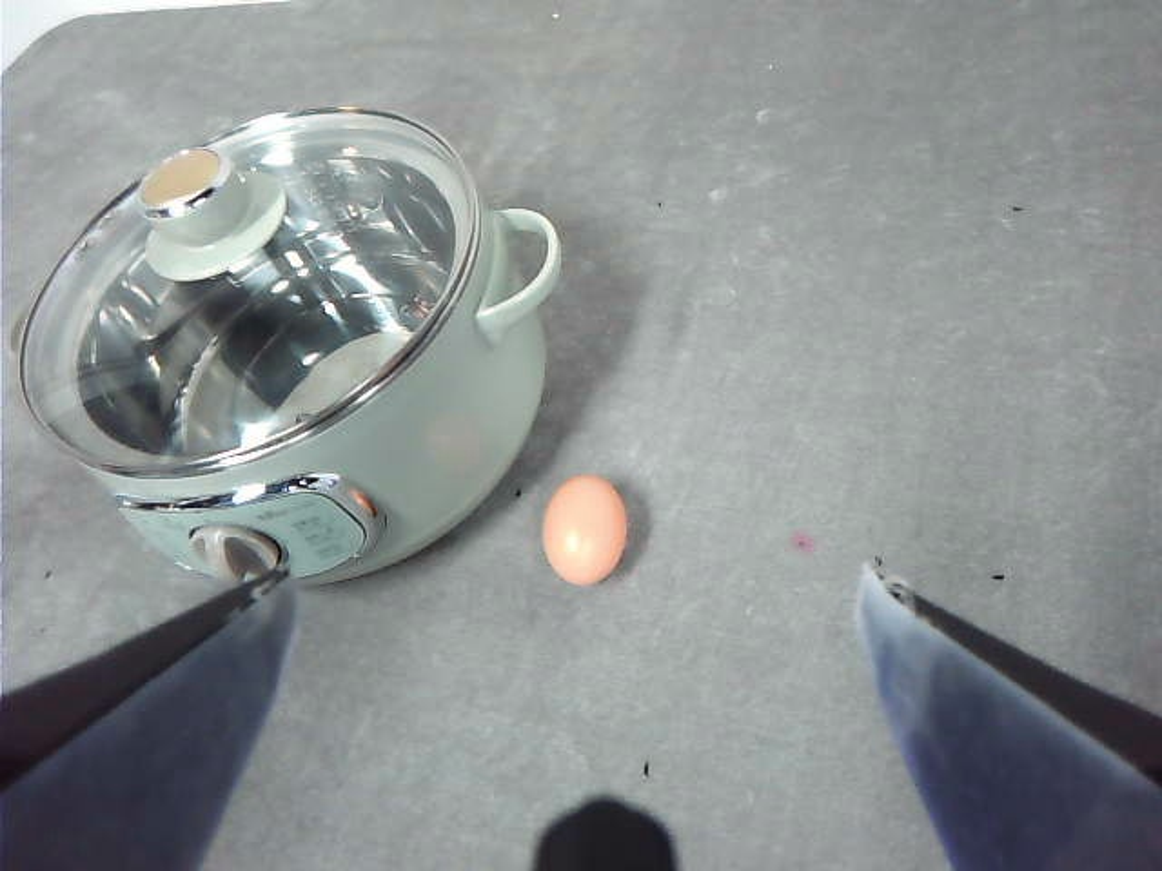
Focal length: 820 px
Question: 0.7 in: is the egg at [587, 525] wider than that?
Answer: yes

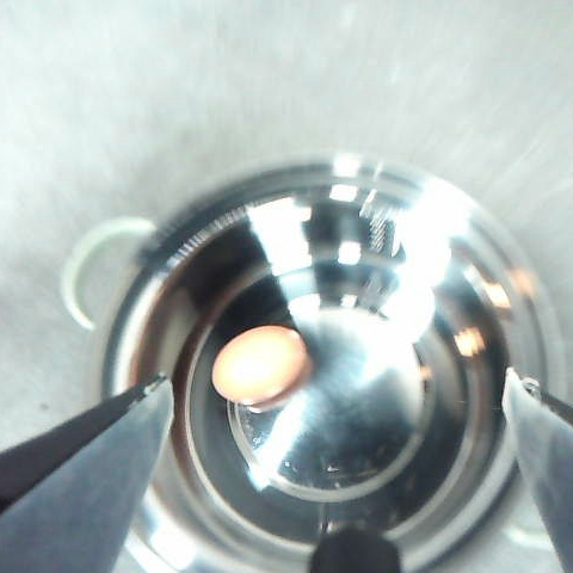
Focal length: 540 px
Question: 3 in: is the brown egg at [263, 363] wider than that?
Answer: no

